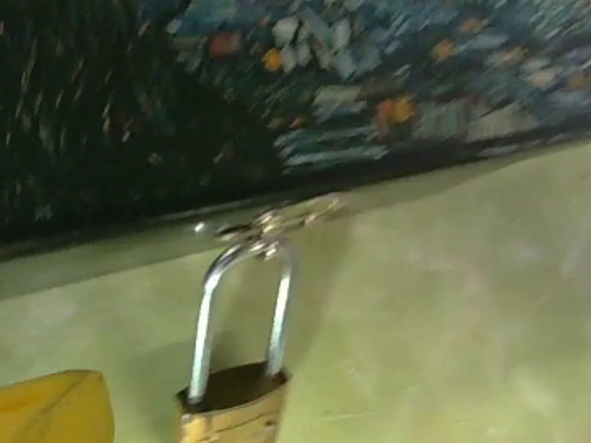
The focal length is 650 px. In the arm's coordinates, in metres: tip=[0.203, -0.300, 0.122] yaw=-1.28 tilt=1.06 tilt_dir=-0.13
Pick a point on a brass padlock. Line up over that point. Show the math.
Brass padlock: pixel (228, 408)
Going straight down, the gripper lands at: (133, 397)
Offset right in the image ≈ 0.016 m
Offset up in the image ≈ -0.003 m
Image right, in the arm's axes = (cos(yaw), sin(yaw)) = (cos(-1.28), sin(-1.28)) = (0.287, -0.958)
Image up, in the arm's axes = (-sin(yaw), cos(yaw)) = (0.958, 0.287)
Move = offset right * image right + offset up * image up = 0.016 * (0.287, -0.958) + (-0.003) * (0.958, 0.287) = (0.002, -0.016) m
New position = tip + move = (0.203, -0.300) + (0.002, -0.016) = (0.205, -0.316) m
Length of the move = sqrt(0.002^2 + (-0.016)^2) = 0.016 m
Lined up already (within 0.02 m)? 0.016 < 0.02, so yes
